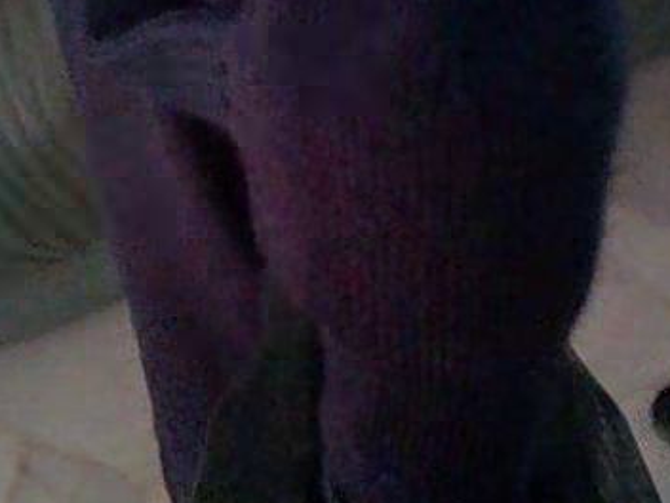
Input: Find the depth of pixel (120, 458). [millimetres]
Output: 840 millimetres
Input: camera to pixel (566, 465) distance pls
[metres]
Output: 0.063 metres
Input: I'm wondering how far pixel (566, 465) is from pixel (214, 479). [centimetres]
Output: 2.9 centimetres
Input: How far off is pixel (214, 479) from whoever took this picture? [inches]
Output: 2.6 inches
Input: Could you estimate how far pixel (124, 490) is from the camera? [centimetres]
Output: 82.7 centimetres
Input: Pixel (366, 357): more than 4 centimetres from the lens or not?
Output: yes
